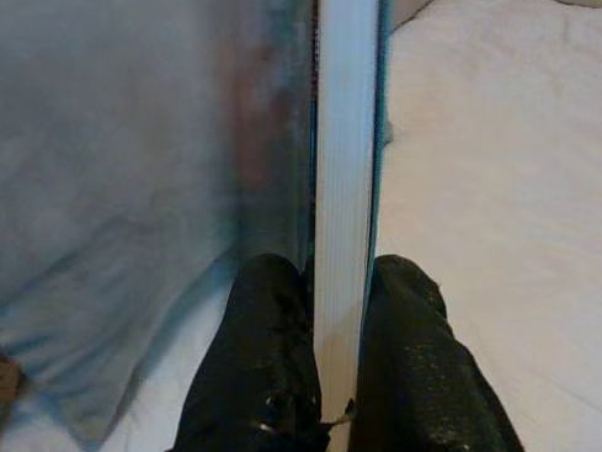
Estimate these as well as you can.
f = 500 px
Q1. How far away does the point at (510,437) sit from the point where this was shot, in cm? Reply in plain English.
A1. From where the picture was taken, the point at (510,437) is about 6.1 cm away.

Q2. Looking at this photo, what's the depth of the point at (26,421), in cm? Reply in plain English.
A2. The distance from the camera to the point at (26,421) is 28.6 cm.

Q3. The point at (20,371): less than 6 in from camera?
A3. no

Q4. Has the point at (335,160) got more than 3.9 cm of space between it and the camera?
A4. yes

